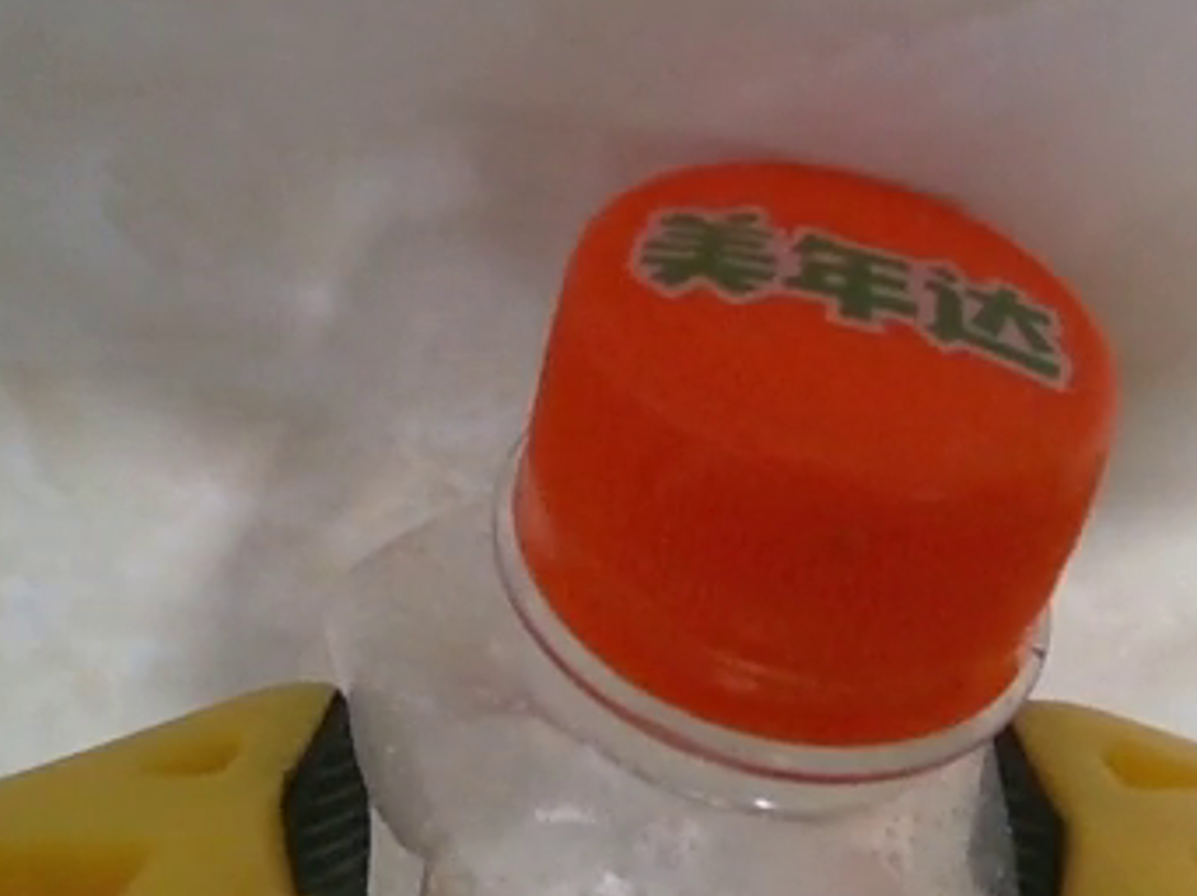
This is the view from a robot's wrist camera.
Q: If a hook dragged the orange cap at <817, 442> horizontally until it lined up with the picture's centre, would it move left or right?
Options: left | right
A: left
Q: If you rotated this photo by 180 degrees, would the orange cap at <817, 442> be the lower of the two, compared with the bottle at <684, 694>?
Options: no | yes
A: yes
